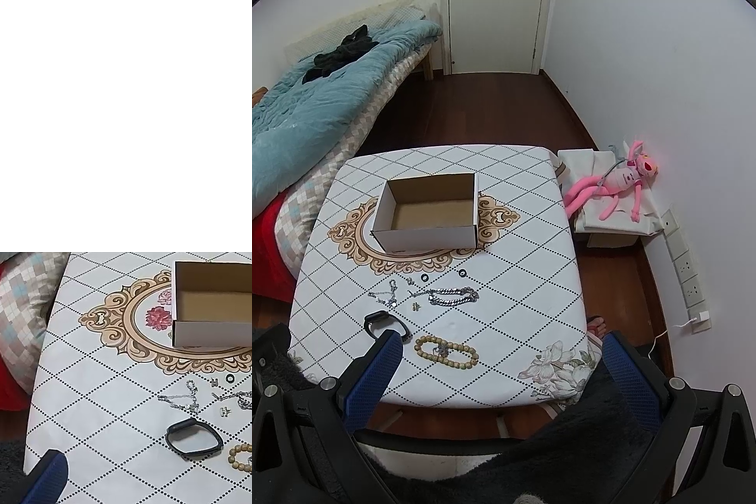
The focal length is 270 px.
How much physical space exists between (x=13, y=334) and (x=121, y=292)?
210 mm

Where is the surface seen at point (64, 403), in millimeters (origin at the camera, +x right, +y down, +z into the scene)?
(-93, 38, 391)

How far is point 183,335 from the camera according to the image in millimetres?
370

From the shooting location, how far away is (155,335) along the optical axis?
1.354 ft

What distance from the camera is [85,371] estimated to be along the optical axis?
1.333 feet

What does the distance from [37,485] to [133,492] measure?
0.268 meters

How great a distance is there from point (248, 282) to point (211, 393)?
8.08 inches

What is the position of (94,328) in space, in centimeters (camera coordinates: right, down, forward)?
(-5.4, -8.1, 43.5)

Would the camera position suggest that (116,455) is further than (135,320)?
No

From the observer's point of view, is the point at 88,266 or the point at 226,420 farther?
the point at 88,266

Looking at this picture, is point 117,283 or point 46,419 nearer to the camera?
point 46,419

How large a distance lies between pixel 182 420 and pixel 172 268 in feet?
0.734

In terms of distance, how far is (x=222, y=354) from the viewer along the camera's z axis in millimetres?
384

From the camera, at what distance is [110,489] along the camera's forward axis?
0.335 m

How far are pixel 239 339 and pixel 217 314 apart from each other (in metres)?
0.068

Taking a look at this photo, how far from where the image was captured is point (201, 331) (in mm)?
356

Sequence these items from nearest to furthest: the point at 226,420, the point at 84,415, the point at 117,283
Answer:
the point at 226,420, the point at 84,415, the point at 117,283

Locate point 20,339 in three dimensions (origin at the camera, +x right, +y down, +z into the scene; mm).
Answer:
(-195, -68, 459)

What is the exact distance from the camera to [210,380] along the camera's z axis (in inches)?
14.62

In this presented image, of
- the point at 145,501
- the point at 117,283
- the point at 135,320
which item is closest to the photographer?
the point at 145,501

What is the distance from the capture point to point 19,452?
0.377m

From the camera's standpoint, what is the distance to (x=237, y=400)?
354 millimetres

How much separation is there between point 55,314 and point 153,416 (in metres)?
0.252
